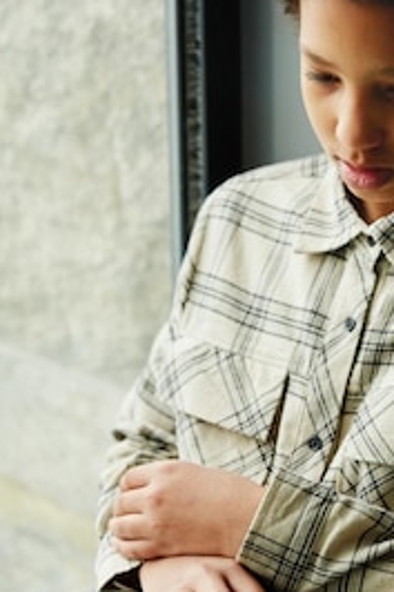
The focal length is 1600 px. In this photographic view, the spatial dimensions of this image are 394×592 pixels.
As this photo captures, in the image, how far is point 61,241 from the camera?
1936 mm

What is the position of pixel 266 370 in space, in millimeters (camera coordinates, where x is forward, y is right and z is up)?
(1385, 60, -64)

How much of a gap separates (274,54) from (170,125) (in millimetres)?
151

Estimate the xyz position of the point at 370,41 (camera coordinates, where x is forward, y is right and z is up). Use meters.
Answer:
(1.24, 0.14, 0.20)

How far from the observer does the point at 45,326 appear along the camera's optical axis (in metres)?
1.97

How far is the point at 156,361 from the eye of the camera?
147 centimetres

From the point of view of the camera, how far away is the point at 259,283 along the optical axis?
4.66 feet

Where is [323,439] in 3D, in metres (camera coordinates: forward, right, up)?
(1.34, 0.11, -0.12)

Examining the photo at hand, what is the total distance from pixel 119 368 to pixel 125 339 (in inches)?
1.7

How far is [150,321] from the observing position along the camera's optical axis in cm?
194

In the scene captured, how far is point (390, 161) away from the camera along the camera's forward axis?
4.23 ft

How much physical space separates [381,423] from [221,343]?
0.19m

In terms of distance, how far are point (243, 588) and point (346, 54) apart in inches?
16.9

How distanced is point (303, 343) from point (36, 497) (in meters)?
0.75

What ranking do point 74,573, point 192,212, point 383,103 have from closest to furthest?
point 383,103, point 192,212, point 74,573

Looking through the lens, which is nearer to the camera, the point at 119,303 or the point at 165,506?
the point at 165,506

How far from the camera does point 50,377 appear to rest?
6.53ft

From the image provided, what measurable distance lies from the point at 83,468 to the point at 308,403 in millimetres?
728

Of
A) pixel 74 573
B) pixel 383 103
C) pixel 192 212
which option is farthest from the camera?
pixel 74 573

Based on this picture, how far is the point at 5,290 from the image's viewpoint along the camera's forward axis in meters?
1.93

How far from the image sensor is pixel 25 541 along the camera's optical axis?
2058mm

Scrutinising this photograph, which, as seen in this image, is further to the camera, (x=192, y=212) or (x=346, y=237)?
(x=192, y=212)

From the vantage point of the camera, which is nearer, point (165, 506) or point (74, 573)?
point (165, 506)
